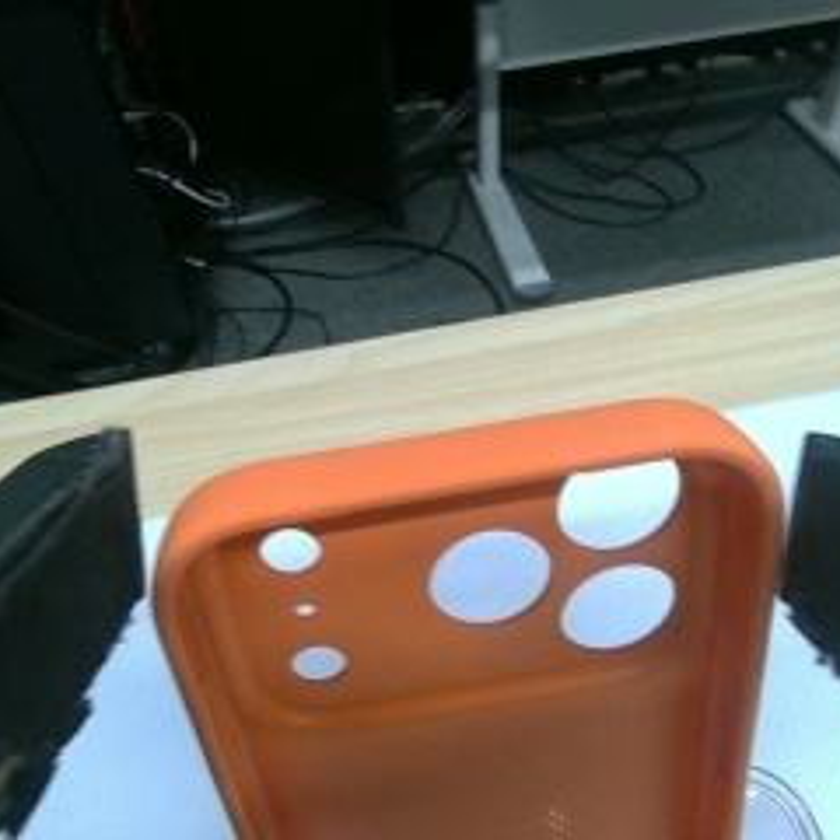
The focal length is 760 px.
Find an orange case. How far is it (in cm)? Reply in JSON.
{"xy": [484, 729], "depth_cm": 10.3}
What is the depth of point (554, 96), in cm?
182.7
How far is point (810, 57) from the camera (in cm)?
182.1
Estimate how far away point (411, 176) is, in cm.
166.6
